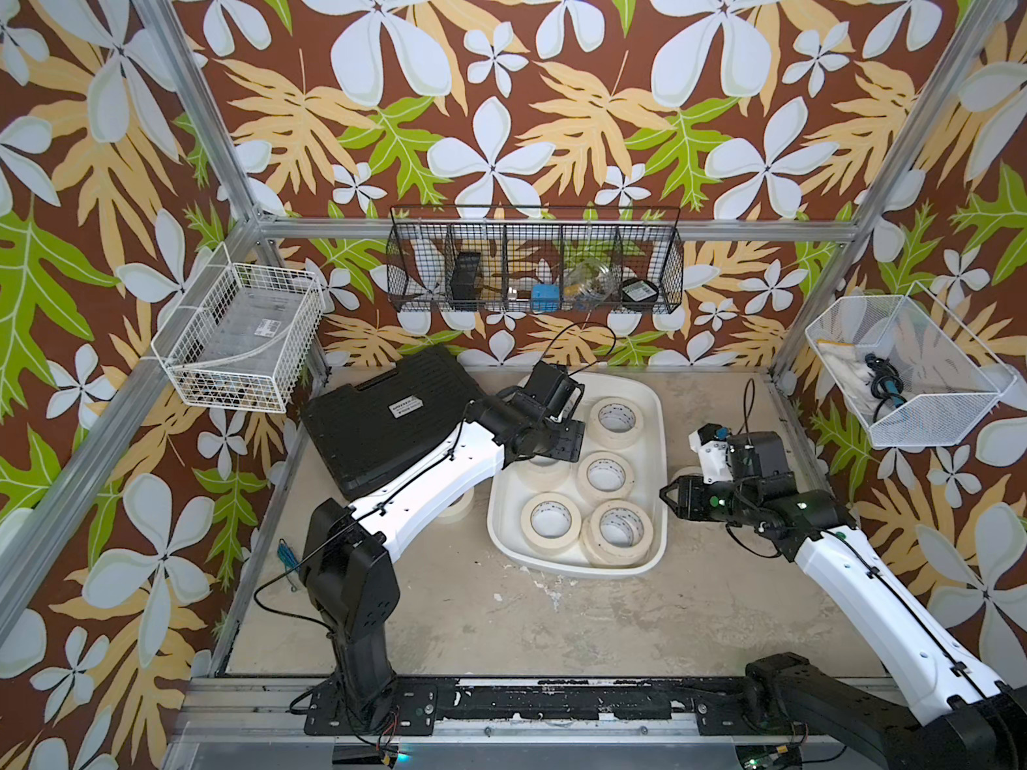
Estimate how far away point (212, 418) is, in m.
0.841
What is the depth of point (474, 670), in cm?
79.4
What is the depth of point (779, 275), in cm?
106.9
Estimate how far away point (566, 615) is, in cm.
85.3
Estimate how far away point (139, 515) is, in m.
0.672
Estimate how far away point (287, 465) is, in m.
1.110
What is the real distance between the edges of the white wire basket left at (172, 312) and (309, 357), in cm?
20.4
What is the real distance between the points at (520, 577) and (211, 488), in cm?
56.6
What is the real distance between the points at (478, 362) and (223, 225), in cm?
61.5
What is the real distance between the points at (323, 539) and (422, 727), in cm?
44.8
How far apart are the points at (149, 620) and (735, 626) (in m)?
0.923
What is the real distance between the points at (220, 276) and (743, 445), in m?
0.869
